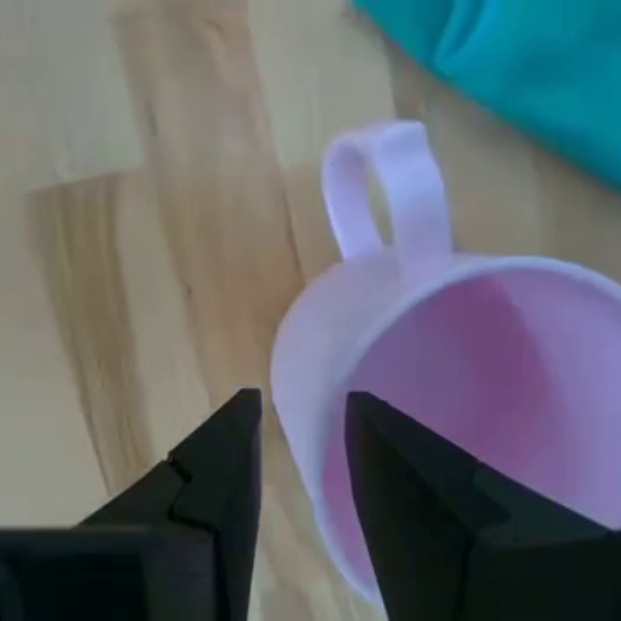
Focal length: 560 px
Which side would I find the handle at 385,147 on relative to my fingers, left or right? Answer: Right.
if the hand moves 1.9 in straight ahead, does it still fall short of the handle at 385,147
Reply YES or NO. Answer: NO.
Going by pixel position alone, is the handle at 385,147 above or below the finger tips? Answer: Above.
